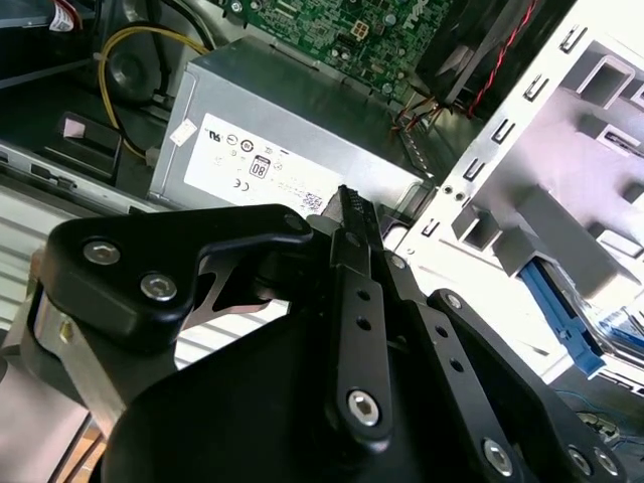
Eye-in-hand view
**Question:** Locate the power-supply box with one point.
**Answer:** <303, 132>

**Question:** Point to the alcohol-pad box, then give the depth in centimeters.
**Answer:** I don't see the alcohol-pad box anywhere in the frame.

